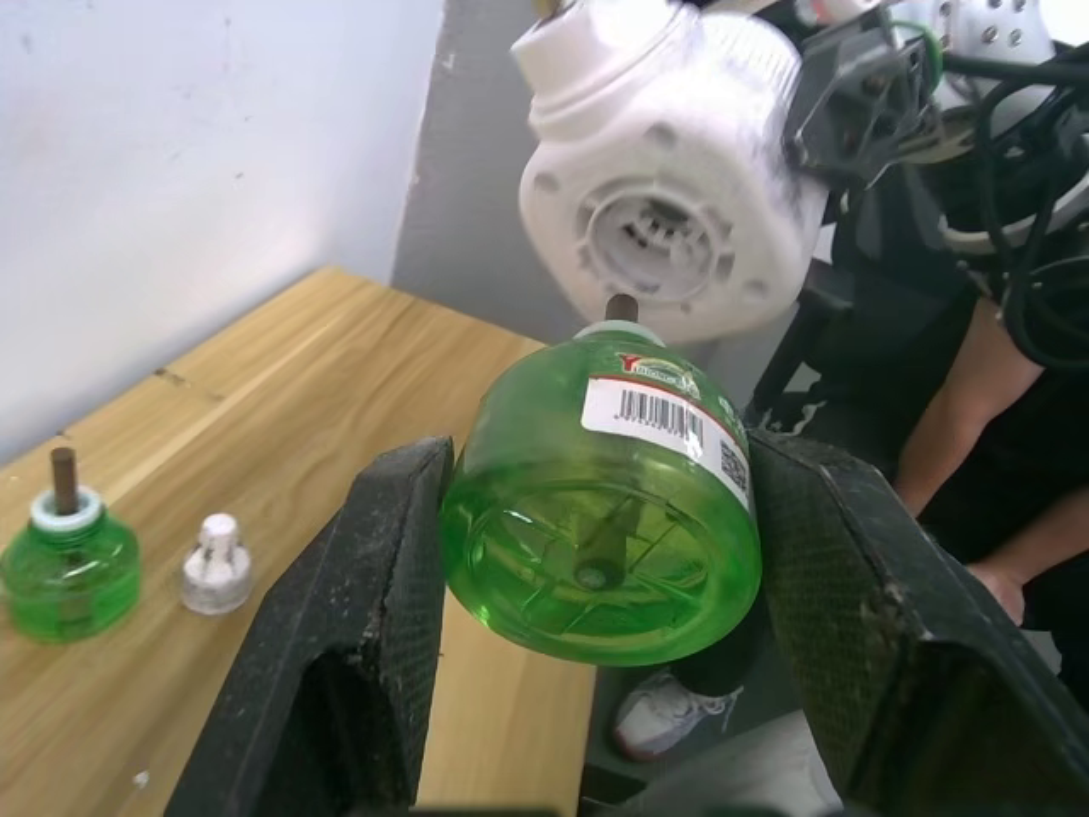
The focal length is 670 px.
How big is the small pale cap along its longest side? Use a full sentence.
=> Along its longest axis, the small pale cap measures 43 mm.
